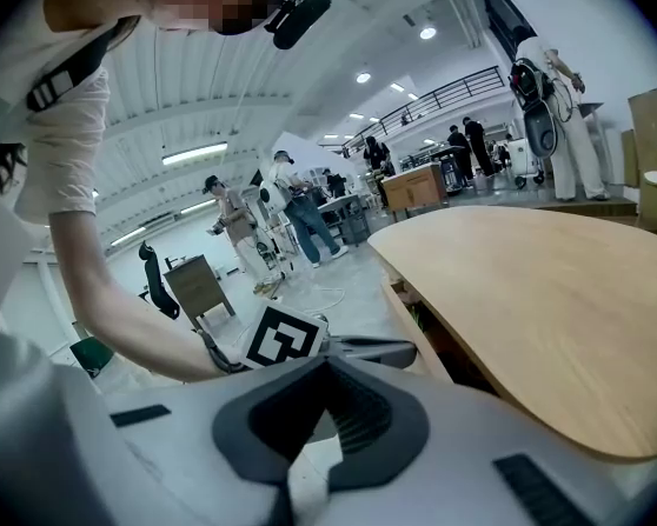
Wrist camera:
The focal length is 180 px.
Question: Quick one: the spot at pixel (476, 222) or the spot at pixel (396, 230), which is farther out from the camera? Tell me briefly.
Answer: The spot at pixel (396, 230) is further away.

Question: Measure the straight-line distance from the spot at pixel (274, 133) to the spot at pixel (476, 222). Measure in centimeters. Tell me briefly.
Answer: Straight line: 403 cm.

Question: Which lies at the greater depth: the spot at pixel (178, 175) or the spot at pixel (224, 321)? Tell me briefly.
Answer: The spot at pixel (178, 175) sits farther back.

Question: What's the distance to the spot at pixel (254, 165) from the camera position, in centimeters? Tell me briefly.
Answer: Close to 455 cm.

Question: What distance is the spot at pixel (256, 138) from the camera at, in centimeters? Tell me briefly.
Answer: Close to 339 cm.

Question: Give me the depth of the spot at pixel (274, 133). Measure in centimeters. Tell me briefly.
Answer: Looks like 314 cm.

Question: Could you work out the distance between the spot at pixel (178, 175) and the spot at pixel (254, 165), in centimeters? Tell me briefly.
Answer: Just about 217 cm.

